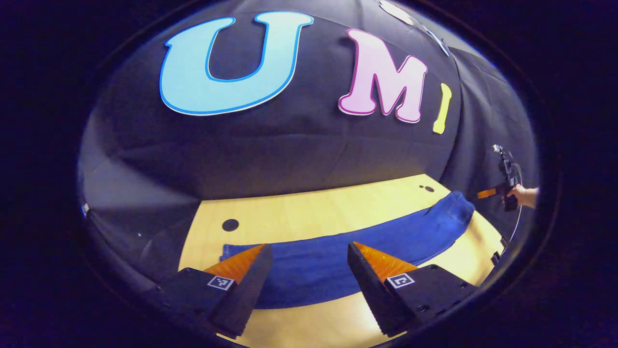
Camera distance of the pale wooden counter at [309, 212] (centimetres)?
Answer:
46.3 centimetres
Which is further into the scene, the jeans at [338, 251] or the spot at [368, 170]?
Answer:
the spot at [368, 170]
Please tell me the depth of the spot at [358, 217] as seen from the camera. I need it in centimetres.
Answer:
44.1 centimetres
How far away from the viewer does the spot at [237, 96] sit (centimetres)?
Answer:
24.4 centimetres
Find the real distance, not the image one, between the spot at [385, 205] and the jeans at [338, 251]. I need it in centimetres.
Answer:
27.0 centimetres
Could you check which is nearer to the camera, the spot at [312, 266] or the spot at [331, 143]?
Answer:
the spot at [312, 266]
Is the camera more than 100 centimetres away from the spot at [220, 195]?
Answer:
no
